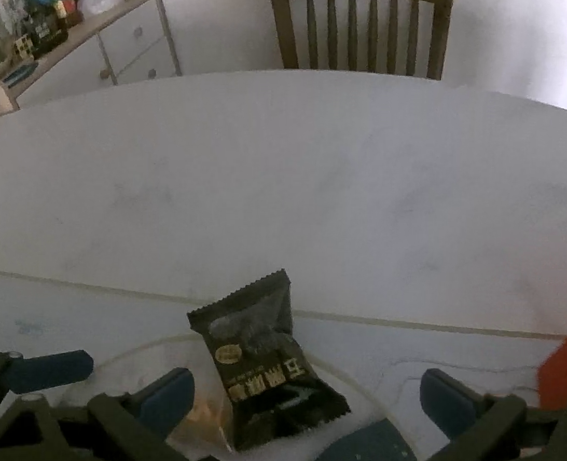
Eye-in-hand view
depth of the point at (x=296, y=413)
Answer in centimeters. About 15.6 cm
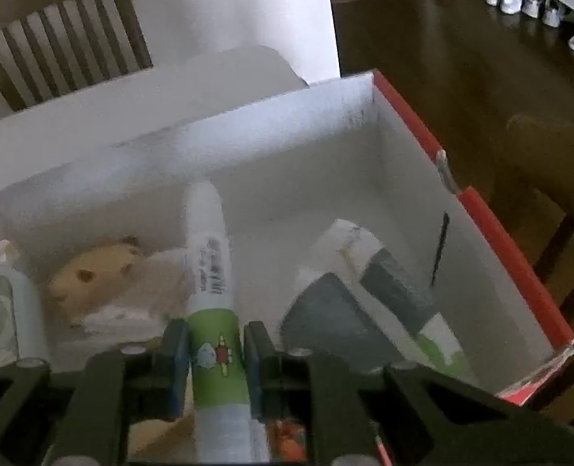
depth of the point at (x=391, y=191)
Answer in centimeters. About 33.1 cm
